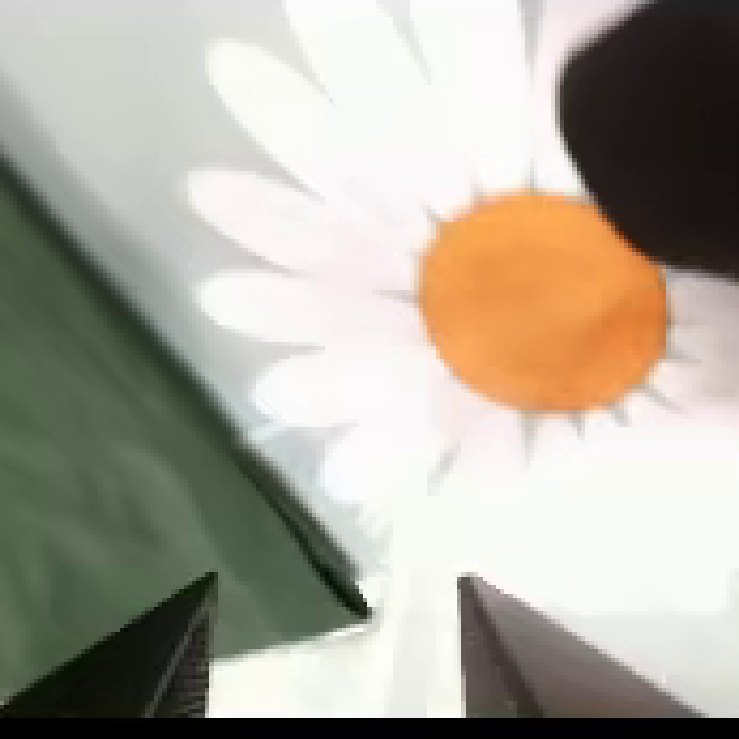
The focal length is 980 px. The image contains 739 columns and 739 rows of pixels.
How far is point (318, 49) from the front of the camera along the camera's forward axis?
0.157 metres

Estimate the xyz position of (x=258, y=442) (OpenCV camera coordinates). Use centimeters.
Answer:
(-2.4, 1.6, 21.2)

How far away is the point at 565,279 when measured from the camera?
0.162m

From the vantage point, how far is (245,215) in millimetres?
181

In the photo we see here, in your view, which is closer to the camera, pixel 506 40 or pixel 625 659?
pixel 506 40

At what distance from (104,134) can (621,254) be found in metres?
0.096

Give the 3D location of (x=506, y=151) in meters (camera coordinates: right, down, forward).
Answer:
(0.021, -0.034, 0.154)

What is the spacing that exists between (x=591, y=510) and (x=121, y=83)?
0.117m

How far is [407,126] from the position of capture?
15.8cm

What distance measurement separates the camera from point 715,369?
16.1 cm

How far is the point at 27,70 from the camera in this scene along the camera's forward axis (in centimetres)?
18.1

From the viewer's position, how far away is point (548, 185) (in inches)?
6.08

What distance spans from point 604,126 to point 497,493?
0.077 metres

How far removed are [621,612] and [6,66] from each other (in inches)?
6.29

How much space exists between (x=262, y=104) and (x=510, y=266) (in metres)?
0.050

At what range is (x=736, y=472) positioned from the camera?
0.170 m

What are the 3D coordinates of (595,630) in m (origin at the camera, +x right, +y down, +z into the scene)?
(0.047, 0.054, 0.204)

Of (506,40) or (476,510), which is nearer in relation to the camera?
(506,40)

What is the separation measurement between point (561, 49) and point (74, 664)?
115 millimetres

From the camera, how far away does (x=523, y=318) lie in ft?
0.557

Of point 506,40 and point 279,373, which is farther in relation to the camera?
point 279,373
